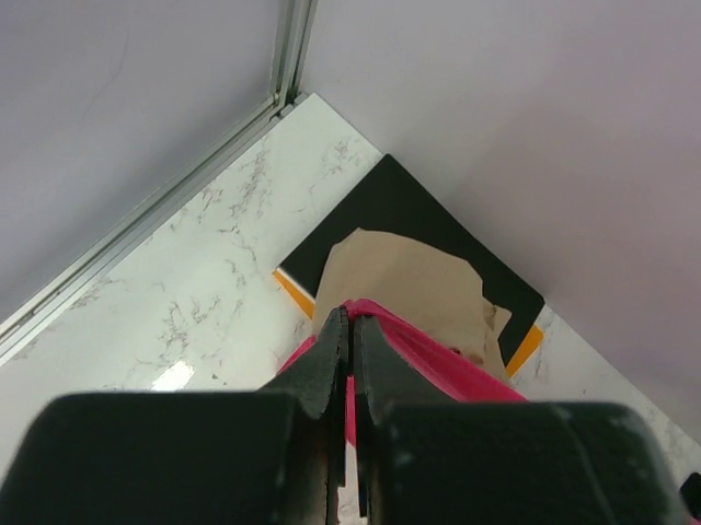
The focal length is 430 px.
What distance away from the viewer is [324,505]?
0.206ft

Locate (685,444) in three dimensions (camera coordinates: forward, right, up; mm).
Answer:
(643, 497, -274)

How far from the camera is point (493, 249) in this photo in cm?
61.9

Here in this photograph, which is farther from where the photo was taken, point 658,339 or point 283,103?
point 283,103

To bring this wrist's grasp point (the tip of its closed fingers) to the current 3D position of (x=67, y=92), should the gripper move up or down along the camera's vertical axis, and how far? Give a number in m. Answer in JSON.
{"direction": "up", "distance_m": 0.152}

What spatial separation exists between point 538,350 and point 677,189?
30.6 cm

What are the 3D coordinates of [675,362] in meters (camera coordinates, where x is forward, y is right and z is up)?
(0.547, 0.410, -0.127)

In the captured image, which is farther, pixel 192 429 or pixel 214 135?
pixel 214 135

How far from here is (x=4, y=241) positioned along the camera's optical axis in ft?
1.305

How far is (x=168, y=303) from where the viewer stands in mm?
502

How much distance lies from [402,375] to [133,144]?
0.462m

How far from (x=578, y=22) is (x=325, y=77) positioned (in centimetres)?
33.1

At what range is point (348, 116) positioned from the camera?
0.606 metres

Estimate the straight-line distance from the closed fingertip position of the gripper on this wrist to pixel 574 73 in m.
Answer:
0.334

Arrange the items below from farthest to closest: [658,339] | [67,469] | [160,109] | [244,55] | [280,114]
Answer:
[280,114] > [658,339] > [244,55] > [160,109] > [67,469]

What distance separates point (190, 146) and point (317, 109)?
0.183 metres

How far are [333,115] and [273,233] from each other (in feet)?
0.656

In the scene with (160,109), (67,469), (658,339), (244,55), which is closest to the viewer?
(67,469)

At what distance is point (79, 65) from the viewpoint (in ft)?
1.050

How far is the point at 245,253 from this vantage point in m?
0.539

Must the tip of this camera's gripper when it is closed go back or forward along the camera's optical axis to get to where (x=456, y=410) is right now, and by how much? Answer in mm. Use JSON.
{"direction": "back", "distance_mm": 116}

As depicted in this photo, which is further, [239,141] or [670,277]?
[239,141]

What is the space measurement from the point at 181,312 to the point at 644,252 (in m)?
0.519

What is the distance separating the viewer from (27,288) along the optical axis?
480 millimetres

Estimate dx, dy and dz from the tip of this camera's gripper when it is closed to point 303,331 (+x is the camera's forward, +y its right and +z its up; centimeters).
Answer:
(38.6, -6.4, -6.6)

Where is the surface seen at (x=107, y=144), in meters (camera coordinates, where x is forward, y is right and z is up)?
(0.417, -0.244, 0.117)

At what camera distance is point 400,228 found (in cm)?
58.4
